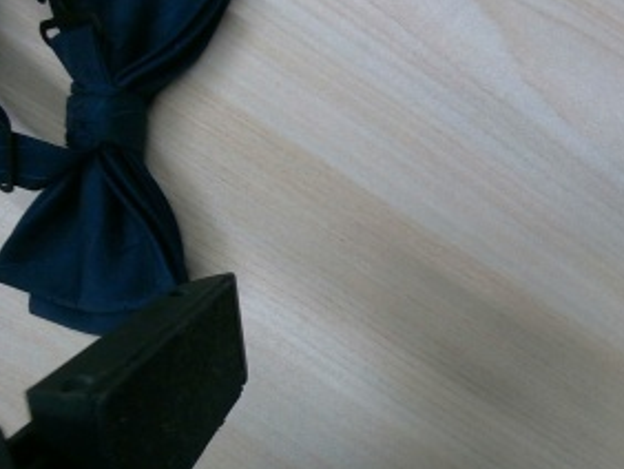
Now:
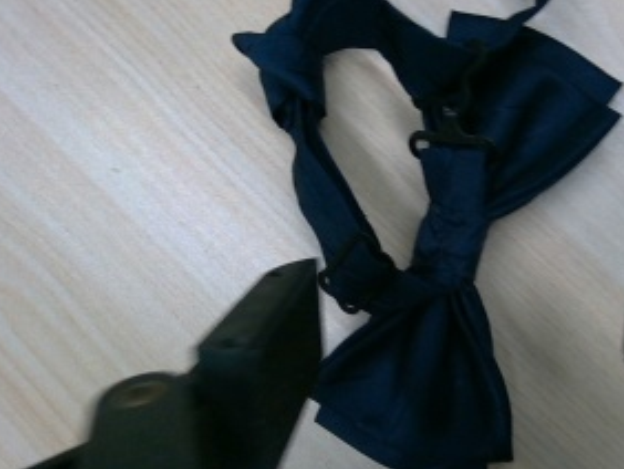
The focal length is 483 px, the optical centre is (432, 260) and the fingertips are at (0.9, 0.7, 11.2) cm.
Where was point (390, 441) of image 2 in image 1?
[92, 308]
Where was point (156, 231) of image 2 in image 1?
out of view
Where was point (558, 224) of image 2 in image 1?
[218, 95]
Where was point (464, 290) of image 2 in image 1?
[107, 152]
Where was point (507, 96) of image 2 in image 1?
out of view
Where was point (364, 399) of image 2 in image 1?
[56, 272]
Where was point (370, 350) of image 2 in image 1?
[47, 220]
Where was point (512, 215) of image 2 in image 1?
[172, 92]
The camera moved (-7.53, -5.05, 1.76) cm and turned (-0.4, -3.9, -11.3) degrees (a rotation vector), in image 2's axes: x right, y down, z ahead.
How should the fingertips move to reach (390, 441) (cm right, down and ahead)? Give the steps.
In image 1: (92, 308)
Lens distortion: small
With the camera's turn undone = (92, 308) rotated by (0.4, 3.9, 11.3) degrees = (137, 241)
Parallax in x = 137 - 390 = -253 px
Pixels from centre = 137 - 432 = -295 px
Depth = (focal length * move right - pixels from centre * move ahead) / parallax = (483 * (-7.53) - (-295) * 1.76) / (-253) = (-3636.99 - (-519.2)) / (-253) = -3117.79 / (-253) = 12.3 cm
Right of the camera = (x - centre x) * depth / focal length = (390 - 432) * 12.3 / 483 = -1.1 cm
Down from the camera = (y - centre y) * depth / focal length = (441 - 260) * 12.3 / 483 = 4.6 cm
From the fingertips = (right, down, depth) - fingertips = (-1.1, 4.6, 12.3) - (0.9, 0.7, 11.2) = (-2.0, 3.9, 1.1) cm
Is that point where the fingertips would close? no
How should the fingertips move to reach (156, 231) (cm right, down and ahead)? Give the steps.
In image 1: out of view, so can't triangulate
Depth by eye: about 13.5 cm
Right of the camera = (x - centre x) * depth / focal length = (156 - 432) * 13.5 / 483 = -7.7 cm
Down from the camera = (y - centre y) * depth / focal length = (231 - 260) * 13.5 / 483 = -0.8 cm
From the fingertips = (right, down, depth) - fingertips = (-7.7, -0.8, 13.5) - (0.9, 0.7, 11.2) = (-8.6, -1.5, 2.3) cm
Is that point where the fingertips would close? no
